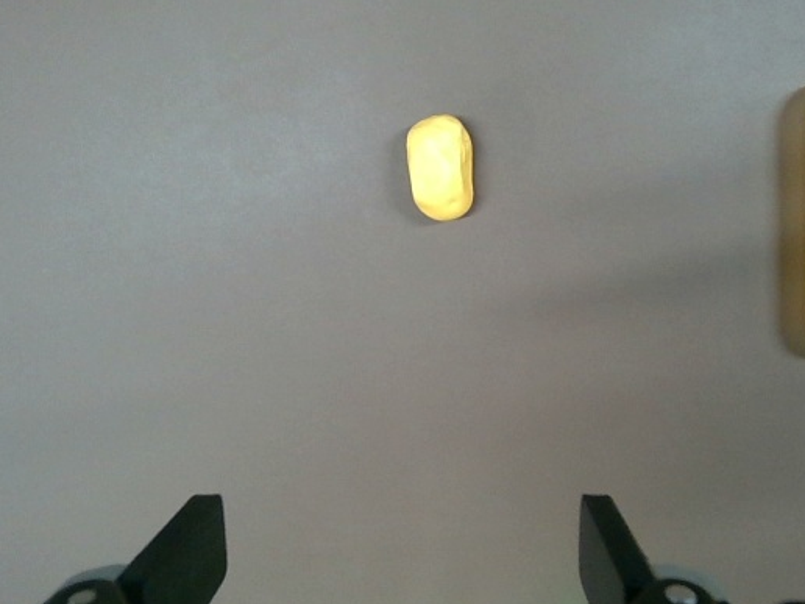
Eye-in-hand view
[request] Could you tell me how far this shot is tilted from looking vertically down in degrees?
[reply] 13
